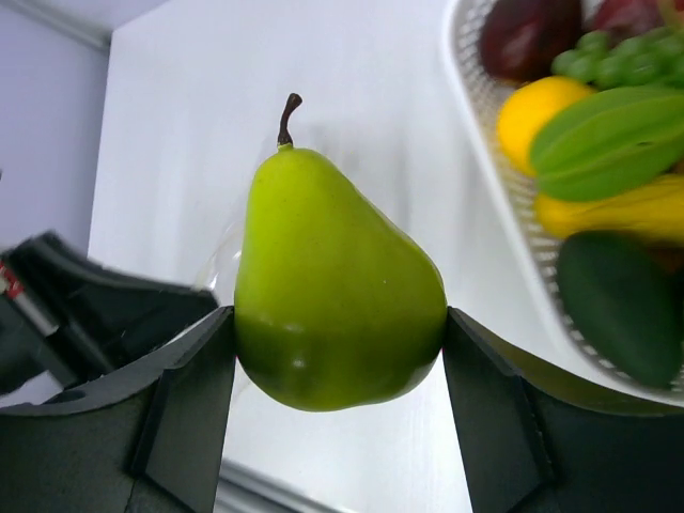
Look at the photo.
<question>Is the camera closer to the surface at <508, 211> than to the surface at <451, 126>? Answer yes or no.</question>
<answer>yes</answer>
<question>Tell me if the surface at <72, 221> is nearer to the camera than 1 m. Answer yes or no.</question>
<answer>yes</answer>
<question>How far from the camera would you say the surface at <465, 67> is? Answer in a sentence.</question>
<answer>The surface at <465, 67> has a depth from the camera of 0.331 m.</answer>
<question>Estimate the distance from the camera to the surface at <507, 200>. Answer in a sentence.</question>
<answer>The distance between the lens and the surface at <507, 200> is 0.290 m.</answer>
<question>How far would I have to move to get from the surface at <507, 200> to the surface at <284, 155> in a straight line? Answer in a sentence.</question>
<answer>The estimated distance from the surface at <284, 155> to the surface at <507, 200> is 0.197 m.</answer>
<question>camera to the surface at <539, 250> distance pls
Answer in a sentence.</question>
<answer>The range from the camera to the surface at <539, 250> is 0.295 m.</answer>
<question>Guess how far the surface at <284, 155> is from the lens. Answer in a sentence.</question>
<answer>Measured from the camera, the surface at <284, 155> is 0.145 m away.</answer>
<question>What distance is there between the surface at <465, 67> and the surface at <539, 250>? Answer in a sentence.</question>
<answer>The surface at <465, 67> and the surface at <539, 250> are 0.156 m apart.</answer>
